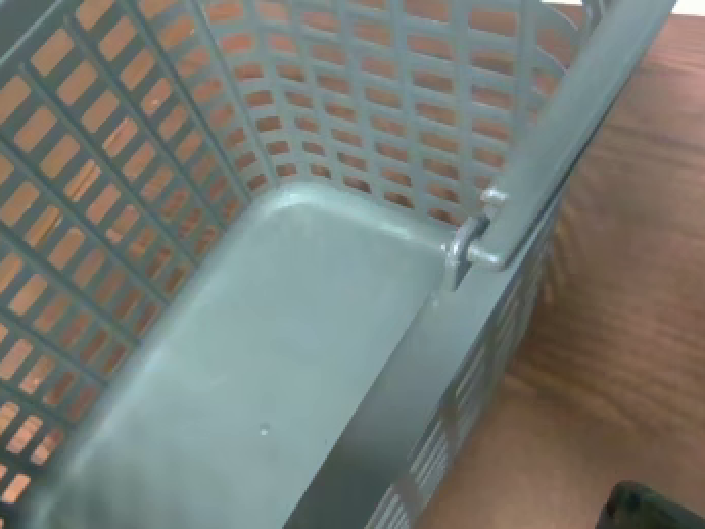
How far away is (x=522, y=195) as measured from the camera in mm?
175

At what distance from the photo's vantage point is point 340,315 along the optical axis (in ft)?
1.540

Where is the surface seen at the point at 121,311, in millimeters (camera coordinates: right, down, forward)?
(-163, 33, 454)

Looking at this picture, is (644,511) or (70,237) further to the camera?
(70,237)

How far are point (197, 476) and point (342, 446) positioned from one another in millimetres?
306

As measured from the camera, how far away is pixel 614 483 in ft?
1.325

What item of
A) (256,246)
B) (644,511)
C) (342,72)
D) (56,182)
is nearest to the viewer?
(644,511)

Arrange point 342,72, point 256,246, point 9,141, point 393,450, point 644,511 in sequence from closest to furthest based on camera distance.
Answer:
1. point 644,511
2. point 393,450
3. point 9,141
4. point 342,72
5. point 256,246

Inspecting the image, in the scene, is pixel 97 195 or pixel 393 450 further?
pixel 97 195

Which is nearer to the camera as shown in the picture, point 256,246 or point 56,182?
point 56,182

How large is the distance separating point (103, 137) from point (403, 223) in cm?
21.7

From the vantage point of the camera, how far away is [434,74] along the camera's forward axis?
0.359 meters

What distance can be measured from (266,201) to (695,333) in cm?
30.8

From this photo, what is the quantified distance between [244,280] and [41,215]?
166 millimetres

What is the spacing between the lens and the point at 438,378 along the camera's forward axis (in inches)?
6.48

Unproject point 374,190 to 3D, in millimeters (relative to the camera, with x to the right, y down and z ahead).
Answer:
(15, -52, 481)

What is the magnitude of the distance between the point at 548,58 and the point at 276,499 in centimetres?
29.6

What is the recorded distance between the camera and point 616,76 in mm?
186

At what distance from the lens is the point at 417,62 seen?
14.11 inches

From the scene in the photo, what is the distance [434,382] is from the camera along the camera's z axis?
0.164 meters

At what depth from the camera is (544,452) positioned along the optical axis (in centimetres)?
42.0

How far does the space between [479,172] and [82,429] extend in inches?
12.60

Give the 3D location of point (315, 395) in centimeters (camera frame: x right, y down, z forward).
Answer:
(-2.6, 8.8, 44.4)
